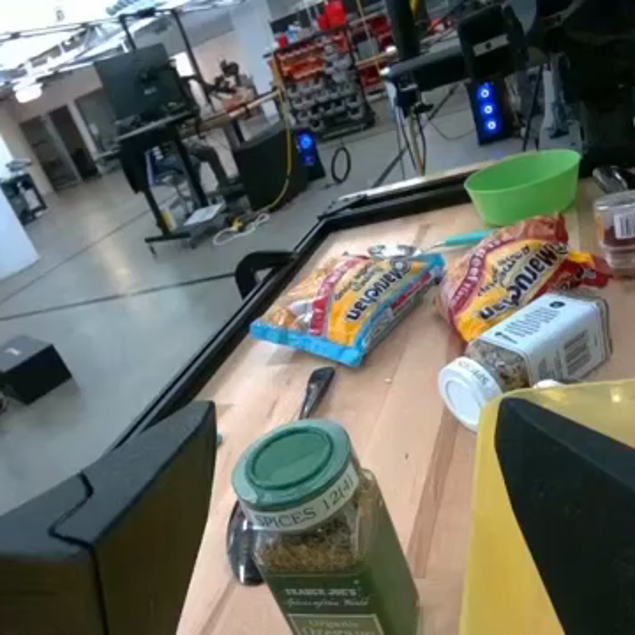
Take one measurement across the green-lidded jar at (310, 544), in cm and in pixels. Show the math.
Real size ≈ 5.2 cm
Edges: (259, 564), (389, 514)
Size in the image = sqrt((389 - 259)^2 + (564 - 514)^2) = 139 px
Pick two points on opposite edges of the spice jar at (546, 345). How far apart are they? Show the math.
Real size ≈ 11.3 cm
Edges: (449, 408), (606, 307)
Size in the image = sqrt((606 - 449)^2 + (408 - 307)^2) = 187 px
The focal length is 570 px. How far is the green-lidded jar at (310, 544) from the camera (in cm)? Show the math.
Distance = focal length * real size / size in the image = 570 * 5.2 / 139 = 21.3 cm
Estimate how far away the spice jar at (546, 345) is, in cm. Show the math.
Distance = focal length * real size / size in the image = 570 * 11.3 / 187 = 34.4 cm
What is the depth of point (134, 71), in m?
4.083
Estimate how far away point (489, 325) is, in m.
0.386
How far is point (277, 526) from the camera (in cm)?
20.2
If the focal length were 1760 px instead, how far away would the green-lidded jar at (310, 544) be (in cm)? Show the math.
Distance = focal length * real size / size in the image = 1760 * 5.2 / 139 = 65.8 cm
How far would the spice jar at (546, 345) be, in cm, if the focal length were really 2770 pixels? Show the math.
Distance = focal length * real size / size in the image = 2770 * 11.3 / 187 = 167.4 cm
